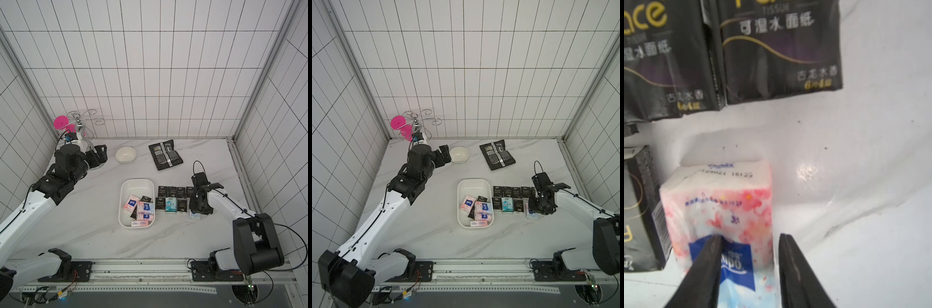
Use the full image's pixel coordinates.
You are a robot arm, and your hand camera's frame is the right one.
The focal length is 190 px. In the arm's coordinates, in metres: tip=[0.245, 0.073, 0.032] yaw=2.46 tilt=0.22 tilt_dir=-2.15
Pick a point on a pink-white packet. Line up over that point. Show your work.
Pink-white packet: at (720, 199)
Going straight down, the gripper lands at: (752, 246)
Offset right in the image ~ -0.014 m
Offset up in the image ~ 0.026 m
Image right, in the arm's axes = (cos(yaw), sin(yaw)) = (cos(2.46), sin(2.46)) = (-0.777, 0.630)
Image up, in the arm's axes = (-sin(yaw), cos(yaw)) = (-0.630, -0.777)
Move = offset right * image right + offset up * image up = -0.014 * (-0.777, 0.630) + 0.026 * (-0.630, -0.777) = (-0.006, -0.029) m
Goal = tip + move = (0.245, 0.073) + (-0.006, -0.029) = (0.239, 0.044) m
Distance to move = sqrt((-0.006)**2 + (-0.029)**2) = 0.030 m
Lined up before the move (within 0.02 m)? 0.030 >= 0.02, so no
